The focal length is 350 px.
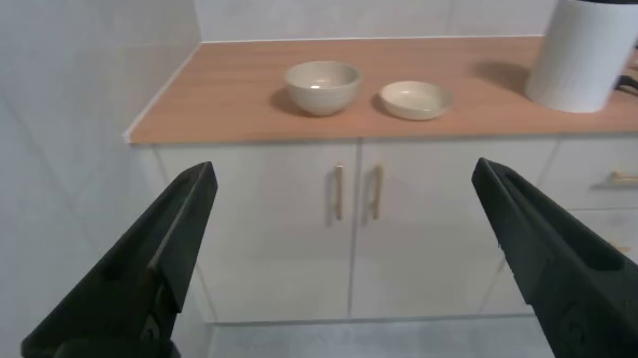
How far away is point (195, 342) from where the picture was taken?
0.949 m

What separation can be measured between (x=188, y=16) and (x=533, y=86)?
0.844m

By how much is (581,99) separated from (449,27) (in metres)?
0.534

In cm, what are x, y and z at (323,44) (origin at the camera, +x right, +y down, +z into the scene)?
(1.3, -39.3, 103.2)

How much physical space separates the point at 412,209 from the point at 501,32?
2.338 ft

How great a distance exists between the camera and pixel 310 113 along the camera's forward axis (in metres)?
0.666

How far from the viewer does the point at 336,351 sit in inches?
41.85

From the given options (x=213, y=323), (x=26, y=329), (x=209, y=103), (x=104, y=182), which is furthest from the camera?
(x=213, y=323)

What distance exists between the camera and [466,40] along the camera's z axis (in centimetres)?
106.8

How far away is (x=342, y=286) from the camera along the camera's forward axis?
93.4 cm

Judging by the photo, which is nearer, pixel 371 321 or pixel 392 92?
pixel 392 92

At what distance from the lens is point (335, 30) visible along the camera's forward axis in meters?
1.066

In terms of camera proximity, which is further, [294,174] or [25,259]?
[294,174]

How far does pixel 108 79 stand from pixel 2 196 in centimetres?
26.8

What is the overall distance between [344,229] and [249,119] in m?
0.332

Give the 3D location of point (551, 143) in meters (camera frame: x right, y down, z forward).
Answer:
(0.453, -0.069, 0.674)

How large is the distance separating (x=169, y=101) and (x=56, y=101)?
253 mm

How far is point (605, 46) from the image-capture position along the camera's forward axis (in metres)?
0.596

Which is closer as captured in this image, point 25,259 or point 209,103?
point 25,259

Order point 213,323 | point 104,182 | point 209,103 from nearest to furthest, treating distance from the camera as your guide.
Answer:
point 104,182 < point 209,103 < point 213,323

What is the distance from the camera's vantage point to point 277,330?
44.29 inches

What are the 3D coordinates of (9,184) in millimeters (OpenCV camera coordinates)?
(-351, 6, 394)

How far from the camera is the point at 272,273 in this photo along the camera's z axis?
0.885 metres
